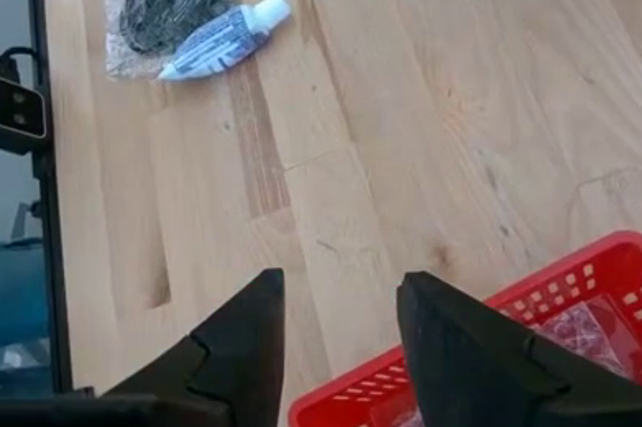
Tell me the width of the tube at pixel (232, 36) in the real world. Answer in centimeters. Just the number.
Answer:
2.9
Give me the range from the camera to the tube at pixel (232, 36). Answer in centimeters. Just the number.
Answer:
33.0
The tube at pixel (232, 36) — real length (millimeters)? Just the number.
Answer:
97
